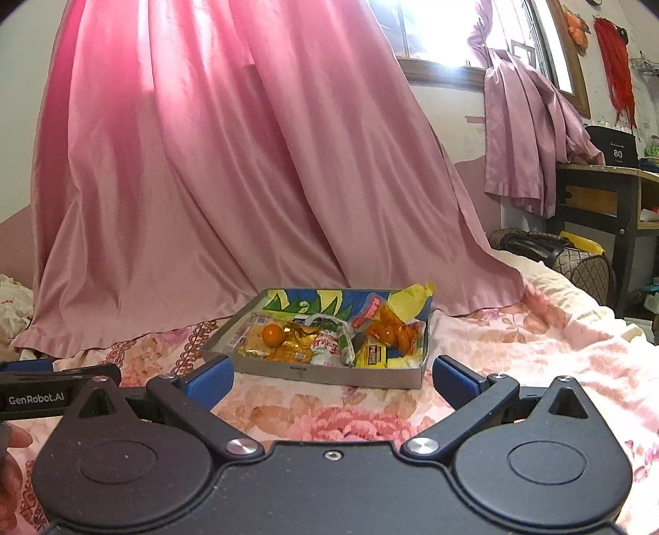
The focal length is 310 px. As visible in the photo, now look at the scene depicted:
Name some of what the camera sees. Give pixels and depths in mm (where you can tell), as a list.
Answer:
- bed (514, 341): 418 mm
- window (448, 29)
- small orange (272, 332): 446 mm
- wrapped packets (288, 345): 443 mm

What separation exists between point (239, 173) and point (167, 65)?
0.329m

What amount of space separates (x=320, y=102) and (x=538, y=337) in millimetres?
610

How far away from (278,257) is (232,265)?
115mm

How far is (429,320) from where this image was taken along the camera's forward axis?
1.516 feet

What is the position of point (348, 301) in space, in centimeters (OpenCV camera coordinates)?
(3.1, 3.3, 61.3)

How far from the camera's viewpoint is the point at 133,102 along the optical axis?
1.873 feet

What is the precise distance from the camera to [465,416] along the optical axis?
66mm

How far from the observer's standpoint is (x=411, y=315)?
0.539 metres

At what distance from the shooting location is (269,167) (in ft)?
2.135

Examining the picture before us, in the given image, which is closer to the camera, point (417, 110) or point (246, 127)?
point (417, 110)

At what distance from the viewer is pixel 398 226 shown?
652mm

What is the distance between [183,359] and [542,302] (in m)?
0.625

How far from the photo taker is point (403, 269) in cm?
65.8

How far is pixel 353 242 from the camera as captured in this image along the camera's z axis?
65.5cm

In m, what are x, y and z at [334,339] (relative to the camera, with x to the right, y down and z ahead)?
(0.003, 0.087, 0.480)

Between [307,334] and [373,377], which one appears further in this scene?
[307,334]

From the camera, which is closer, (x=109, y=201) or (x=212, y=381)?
(x=212, y=381)
